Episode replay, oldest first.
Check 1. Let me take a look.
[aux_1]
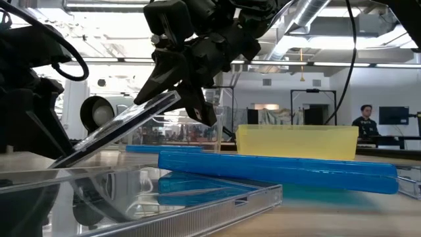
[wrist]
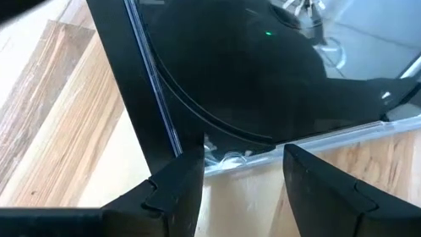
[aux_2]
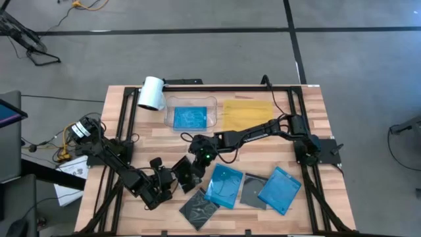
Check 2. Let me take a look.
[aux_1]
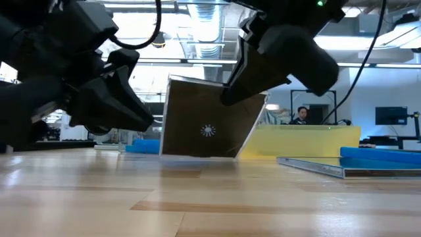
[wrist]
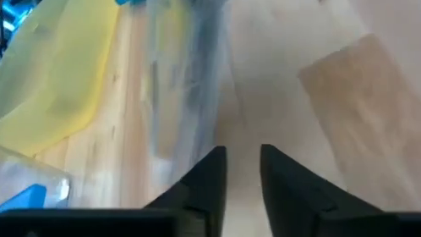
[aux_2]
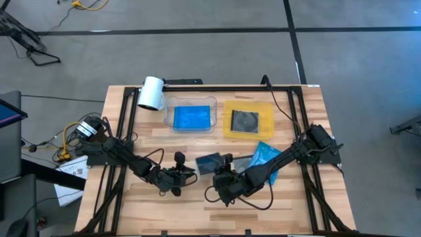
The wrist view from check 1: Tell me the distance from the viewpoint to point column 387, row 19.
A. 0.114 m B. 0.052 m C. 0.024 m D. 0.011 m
A
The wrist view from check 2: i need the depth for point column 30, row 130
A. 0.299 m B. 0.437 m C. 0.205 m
A
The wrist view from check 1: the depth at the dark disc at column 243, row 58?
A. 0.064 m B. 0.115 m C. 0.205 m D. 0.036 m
B
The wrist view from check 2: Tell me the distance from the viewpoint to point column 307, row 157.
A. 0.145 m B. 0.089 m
A
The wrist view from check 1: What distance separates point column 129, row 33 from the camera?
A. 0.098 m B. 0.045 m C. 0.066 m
A
